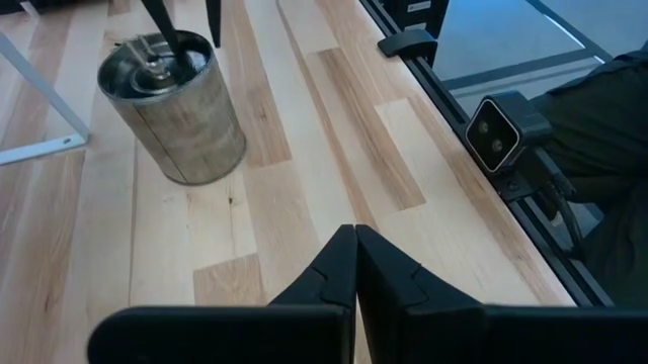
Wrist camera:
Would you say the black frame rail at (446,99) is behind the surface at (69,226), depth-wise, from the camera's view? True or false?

True

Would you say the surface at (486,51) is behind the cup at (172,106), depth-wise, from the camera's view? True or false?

True

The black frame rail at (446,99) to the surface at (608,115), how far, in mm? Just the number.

452

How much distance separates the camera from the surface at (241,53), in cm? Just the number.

38.5

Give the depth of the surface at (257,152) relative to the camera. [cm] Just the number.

29.8

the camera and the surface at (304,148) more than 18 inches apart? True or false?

False

